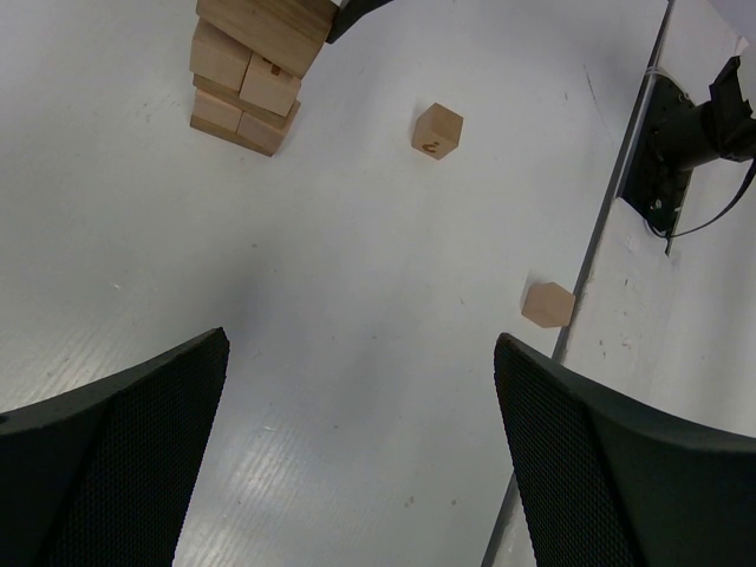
The axial distance from the jaws to the plain cube at pixel (272, 89) is 0.170 m.
The left/right displacement of the plain wood block at pixel (219, 59) relative to the tool tip is 0.082 m left.
Relative to the end effector, the small cube at pixel (440, 124) falls on the right.
The axial distance from the jaws to the small cube at pixel (440, 124) is 0.262 m.
Counting only the direction the gripper points, the plain wood block at pixel (219, 59) is ahead of the jaw tips by 0.172 m.
